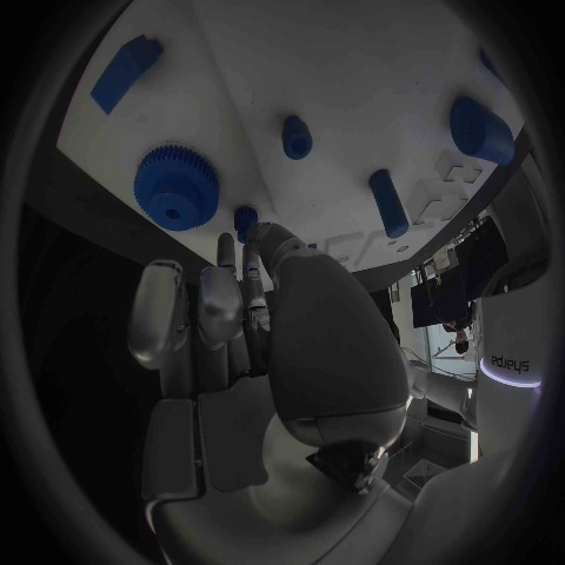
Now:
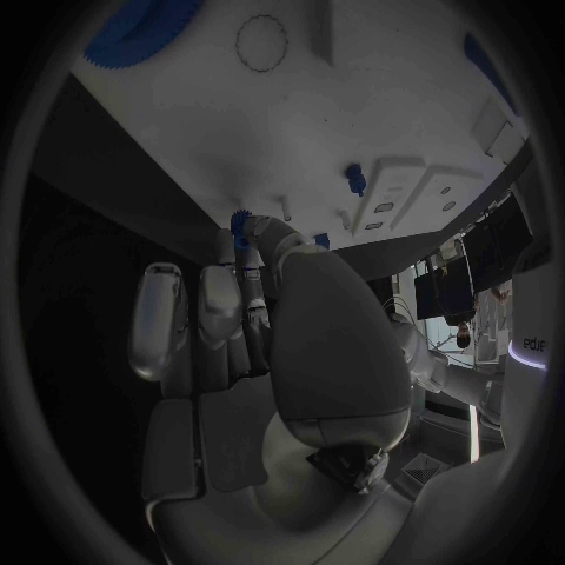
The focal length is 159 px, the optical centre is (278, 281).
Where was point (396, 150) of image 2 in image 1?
[338, 232]
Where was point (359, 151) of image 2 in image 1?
[312, 238]
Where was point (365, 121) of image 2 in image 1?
[311, 228]
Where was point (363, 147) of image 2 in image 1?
[314, 237]
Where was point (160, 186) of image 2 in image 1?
[192, 258]
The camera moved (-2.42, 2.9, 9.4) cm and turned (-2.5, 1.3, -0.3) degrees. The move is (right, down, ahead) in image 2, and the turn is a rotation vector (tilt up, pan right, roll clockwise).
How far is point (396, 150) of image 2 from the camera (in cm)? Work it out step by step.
Match in image 1: (338, 232)
Lens distortion: too large to triangulate
Depth ≈ 9.0 cm
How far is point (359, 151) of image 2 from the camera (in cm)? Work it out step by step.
Match in image 1: (312, 238)
Lens distortion: too large to triangulate
Depth ≈ 9.6 cm
